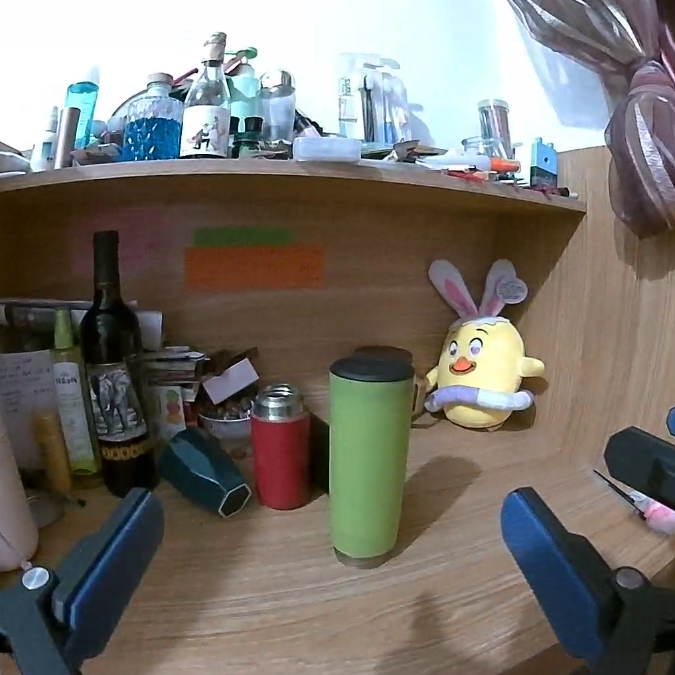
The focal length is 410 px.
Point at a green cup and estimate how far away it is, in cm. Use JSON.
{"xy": [367, 458], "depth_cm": 30.1}
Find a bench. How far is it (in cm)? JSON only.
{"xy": [266, 643], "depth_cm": 25.2}
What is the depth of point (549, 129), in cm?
53.5
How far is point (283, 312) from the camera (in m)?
0.615
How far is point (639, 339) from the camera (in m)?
0.407
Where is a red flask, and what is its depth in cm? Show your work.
Pixel: (281, 454)
Opposite edges: (252, 447), (309, 447)
Size in pixels = 309 − 252 = 57 px
Physical size ≈ 5.9 cm
Depth = focal length × physical size ÷ size in pixels = 410 × 5.9 ÷ 57 = 42.4 cm
